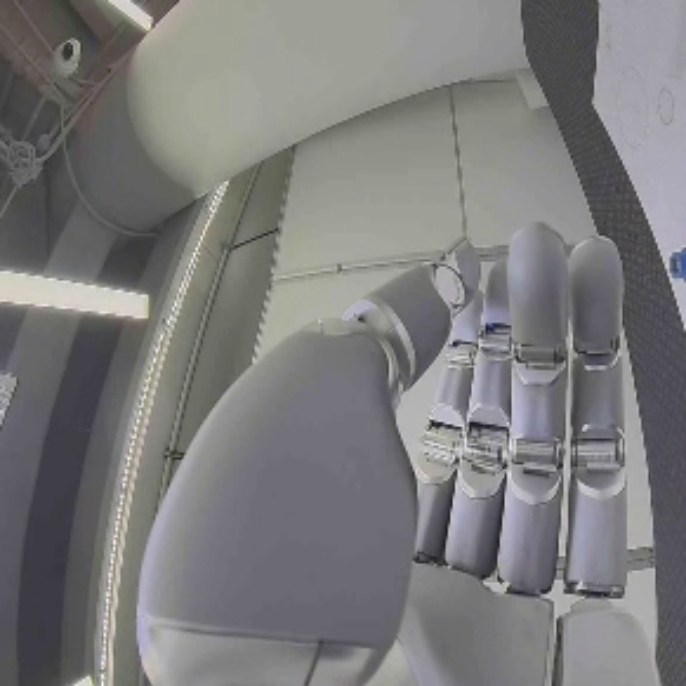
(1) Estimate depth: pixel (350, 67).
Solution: 1.20 m
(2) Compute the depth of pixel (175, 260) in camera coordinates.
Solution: 1.61 m
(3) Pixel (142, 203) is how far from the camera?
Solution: 1.66 m
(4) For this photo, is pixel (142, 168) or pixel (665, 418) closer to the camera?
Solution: pixel (665, 418)
